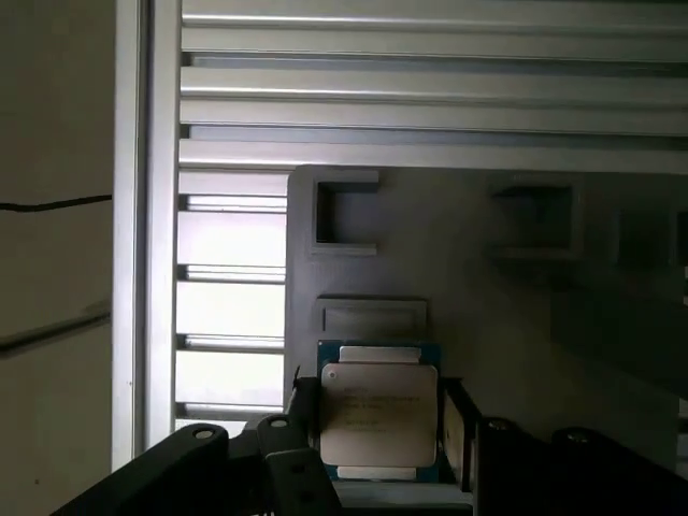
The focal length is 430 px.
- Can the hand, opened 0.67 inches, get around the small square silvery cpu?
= nope
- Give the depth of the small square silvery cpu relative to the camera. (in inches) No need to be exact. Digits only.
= 6
